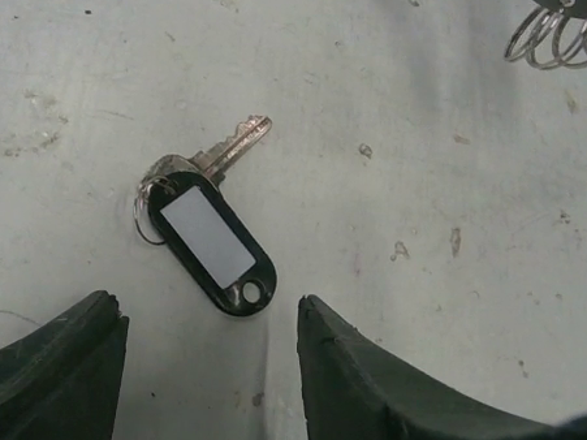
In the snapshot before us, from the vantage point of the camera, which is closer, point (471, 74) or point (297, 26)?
point (297, 26)

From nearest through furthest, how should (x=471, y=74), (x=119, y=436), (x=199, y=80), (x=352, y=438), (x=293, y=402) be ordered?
(x=352, y=438)
(x=119, y=436)
(x=293, y=402)
(x=199, y=80)
(x=471, y=74)

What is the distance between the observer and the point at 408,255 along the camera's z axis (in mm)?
197

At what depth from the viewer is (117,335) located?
0.134 metres

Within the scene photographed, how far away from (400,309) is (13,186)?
0.412ft

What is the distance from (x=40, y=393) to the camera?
8.1 centimetres

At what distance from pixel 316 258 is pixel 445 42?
11.5 cm

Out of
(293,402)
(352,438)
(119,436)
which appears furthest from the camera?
(293,402)

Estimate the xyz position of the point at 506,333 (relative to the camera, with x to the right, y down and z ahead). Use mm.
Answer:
(73, 39, 202)

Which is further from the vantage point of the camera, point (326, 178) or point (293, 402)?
point (326, 178)

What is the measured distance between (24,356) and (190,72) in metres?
0.121

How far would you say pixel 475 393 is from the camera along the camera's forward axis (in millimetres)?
189

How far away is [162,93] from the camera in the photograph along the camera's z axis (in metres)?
0.180

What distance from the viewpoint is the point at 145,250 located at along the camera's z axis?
0.527ft

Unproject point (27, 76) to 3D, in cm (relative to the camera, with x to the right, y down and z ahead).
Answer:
(-8.1, -4.4, 16.4)

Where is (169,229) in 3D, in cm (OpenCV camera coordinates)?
(-3.6, 0.3, 16.2)

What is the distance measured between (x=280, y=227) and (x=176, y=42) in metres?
0.072

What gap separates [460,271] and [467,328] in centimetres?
2.0

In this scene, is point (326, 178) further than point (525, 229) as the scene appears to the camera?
No

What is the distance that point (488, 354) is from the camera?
0.196 metres

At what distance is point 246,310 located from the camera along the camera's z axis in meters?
0.165

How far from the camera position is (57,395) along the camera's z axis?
87 mm

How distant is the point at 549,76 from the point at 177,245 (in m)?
0.186
